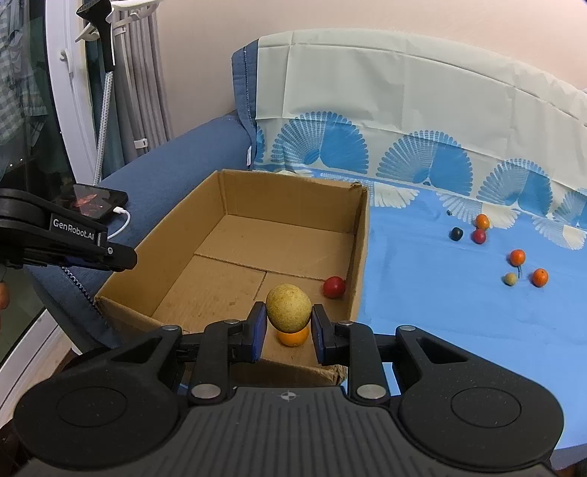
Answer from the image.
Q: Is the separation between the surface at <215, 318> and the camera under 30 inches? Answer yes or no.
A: Yes
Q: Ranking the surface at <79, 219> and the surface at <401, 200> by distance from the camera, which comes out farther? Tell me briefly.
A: It's the surface at <401, 200>.
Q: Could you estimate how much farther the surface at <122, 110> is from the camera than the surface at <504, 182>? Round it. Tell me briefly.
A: 5 inches.
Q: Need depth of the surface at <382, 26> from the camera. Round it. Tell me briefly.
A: Approximately 25 inches.
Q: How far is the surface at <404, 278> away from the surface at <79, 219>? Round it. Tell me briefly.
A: It comes to 18 inches.
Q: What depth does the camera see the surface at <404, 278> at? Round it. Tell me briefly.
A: Maybe 18 inches.
